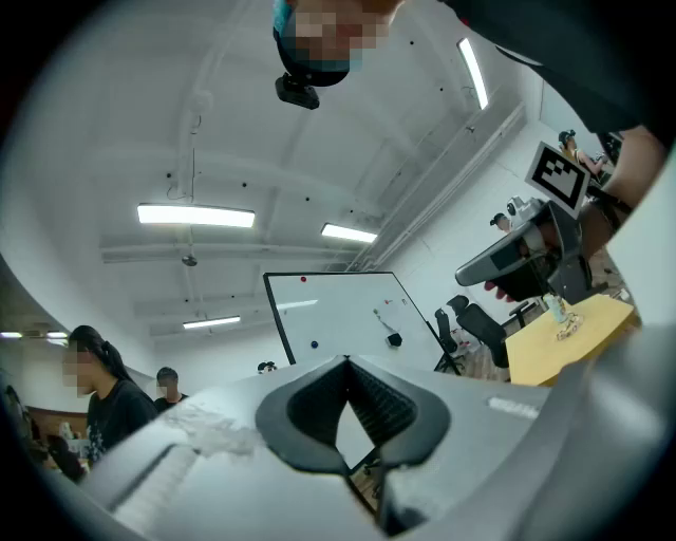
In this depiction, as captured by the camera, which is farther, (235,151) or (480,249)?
(480,249)

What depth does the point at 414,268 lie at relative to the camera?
3774 mm

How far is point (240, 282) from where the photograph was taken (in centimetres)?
339.1

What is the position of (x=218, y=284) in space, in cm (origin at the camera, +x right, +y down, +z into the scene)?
(-280.6, 25.2, 308.0)

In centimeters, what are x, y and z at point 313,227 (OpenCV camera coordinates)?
(-61.4, -97.6, 327.7)

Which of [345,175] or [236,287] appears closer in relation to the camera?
[345,175]

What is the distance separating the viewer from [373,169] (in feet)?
8.92

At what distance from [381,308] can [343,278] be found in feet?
1.14

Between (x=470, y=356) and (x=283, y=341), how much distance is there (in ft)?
10.72

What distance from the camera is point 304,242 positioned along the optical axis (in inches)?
137.02

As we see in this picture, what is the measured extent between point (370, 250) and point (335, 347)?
387.7 centimetres

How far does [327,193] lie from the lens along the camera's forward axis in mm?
2748

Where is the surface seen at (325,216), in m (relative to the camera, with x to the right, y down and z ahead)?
(-0.336, -1.190, 3.170)

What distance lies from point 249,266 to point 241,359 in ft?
9.70

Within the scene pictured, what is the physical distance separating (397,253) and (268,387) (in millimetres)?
4391

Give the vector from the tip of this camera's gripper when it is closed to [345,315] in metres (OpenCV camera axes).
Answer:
(0.013, 0.181, 0.764)

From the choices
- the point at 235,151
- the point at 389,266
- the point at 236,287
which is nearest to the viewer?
the point at 235,151

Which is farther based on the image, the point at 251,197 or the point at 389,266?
the point at 389,266

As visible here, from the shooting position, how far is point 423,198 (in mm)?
3352

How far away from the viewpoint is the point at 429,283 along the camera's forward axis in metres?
3.49

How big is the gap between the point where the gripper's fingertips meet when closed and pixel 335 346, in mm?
660

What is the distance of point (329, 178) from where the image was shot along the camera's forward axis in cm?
253.2

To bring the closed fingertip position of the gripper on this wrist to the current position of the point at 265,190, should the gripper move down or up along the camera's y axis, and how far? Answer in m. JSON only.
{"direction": "up", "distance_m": 1.375}

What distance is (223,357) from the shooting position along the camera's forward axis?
3.66 m

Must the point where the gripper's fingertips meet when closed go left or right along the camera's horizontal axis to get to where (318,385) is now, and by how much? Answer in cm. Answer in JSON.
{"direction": "left", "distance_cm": 2.1}

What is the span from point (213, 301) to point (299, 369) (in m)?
4.59

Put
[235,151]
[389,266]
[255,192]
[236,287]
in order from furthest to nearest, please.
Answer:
[389,266] → [236,287] → [255,192] → [235,151]
